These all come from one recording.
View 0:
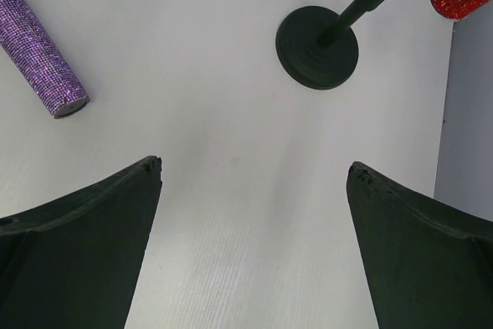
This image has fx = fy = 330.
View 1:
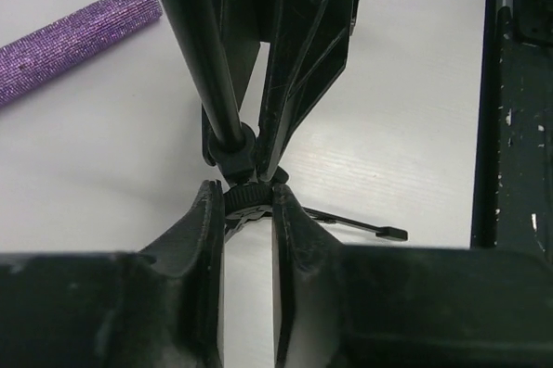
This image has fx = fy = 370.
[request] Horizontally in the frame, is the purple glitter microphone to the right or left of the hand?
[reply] left
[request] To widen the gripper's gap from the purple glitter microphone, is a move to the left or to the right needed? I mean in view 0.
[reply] right
